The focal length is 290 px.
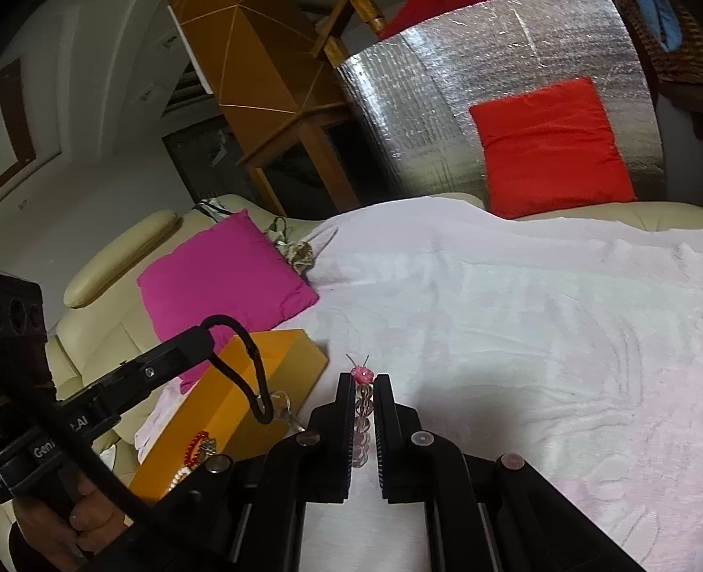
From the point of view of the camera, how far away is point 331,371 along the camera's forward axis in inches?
15.19

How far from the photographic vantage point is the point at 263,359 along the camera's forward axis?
49.3cm

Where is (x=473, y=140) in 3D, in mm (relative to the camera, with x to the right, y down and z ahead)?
(386, -474, 799)

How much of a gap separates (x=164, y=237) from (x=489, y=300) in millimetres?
985

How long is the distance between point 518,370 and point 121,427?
0.879 meters

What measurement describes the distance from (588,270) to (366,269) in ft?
1.442

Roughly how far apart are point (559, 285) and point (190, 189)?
4.877 meters

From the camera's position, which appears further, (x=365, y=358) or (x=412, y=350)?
(x=365, y=358)

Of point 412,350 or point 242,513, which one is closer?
point 242,513

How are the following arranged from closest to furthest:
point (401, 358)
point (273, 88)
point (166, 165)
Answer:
point (401, 358) → point (273, 88) → point (166, 165)

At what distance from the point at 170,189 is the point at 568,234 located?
15.812 feet

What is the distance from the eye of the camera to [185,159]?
152.21 inches

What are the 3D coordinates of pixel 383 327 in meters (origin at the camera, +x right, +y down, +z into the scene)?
(0.047, 0.060, 0.423)

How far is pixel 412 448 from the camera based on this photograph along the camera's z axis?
72 millimetres

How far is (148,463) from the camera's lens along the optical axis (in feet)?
1.013

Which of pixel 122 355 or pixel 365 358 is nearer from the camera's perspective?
pixel 365 358

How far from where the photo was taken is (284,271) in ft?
2.198

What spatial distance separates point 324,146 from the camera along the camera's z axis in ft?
2.952

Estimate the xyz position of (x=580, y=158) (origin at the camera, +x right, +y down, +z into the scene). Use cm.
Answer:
(54.2, -31.8, 49.0)

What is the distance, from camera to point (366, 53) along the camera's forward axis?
2.518ft

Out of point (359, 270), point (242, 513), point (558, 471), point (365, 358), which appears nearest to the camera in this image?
point (242, 513)

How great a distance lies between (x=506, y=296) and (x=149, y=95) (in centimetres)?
408.3

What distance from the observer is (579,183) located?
1.632 ft
